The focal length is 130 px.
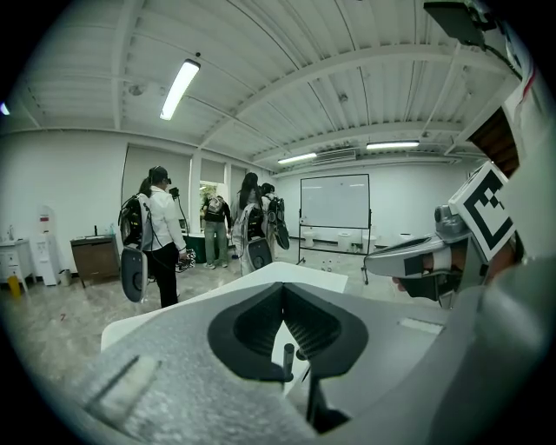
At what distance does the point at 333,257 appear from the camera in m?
2.73

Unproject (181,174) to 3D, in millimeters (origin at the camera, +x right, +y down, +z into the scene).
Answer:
(-2277, -1059, 2545)

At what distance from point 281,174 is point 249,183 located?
3201 millimetres

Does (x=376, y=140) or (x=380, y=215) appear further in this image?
(x=380, y=215)

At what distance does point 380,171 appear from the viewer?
301.7 cm

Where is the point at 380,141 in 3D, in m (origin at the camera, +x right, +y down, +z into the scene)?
(2.419, -1.901, 2.439)

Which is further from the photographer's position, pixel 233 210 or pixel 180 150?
pixel 180 150

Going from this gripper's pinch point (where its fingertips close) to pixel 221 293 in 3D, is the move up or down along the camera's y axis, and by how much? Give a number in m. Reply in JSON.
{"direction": "down", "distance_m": 0.443}

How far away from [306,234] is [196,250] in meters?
2.89

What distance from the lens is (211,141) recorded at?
2702 millimetres

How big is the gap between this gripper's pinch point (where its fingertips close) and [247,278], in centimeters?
102.0

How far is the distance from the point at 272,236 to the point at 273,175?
324.6cm

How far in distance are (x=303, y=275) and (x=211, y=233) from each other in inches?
74.45

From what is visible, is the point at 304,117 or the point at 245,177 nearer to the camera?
the point at 245,177

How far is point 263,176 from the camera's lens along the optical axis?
452.8cm

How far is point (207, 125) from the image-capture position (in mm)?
2077

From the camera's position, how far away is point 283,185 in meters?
4.65

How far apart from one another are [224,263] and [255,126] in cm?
282.1

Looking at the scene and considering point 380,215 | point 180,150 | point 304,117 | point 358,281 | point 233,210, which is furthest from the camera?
point 380,215

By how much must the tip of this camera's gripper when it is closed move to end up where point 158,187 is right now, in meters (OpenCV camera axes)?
(-1.049, -0.335, 0.771)

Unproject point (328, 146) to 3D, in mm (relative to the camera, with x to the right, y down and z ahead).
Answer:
(1289, -1932, 3082)

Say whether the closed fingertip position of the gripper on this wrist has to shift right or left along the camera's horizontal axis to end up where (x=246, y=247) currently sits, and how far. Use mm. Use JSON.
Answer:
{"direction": "left", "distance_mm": 374}

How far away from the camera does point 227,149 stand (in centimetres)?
310.3

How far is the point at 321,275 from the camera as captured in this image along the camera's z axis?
101.0 centimetres

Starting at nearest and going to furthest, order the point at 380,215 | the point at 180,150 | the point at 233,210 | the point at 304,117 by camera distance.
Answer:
the point at 233,210, the point at 304,117, the point at 180,150, the point at 380,215

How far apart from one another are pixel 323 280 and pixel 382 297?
113.0cm

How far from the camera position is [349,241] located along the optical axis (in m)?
3.19
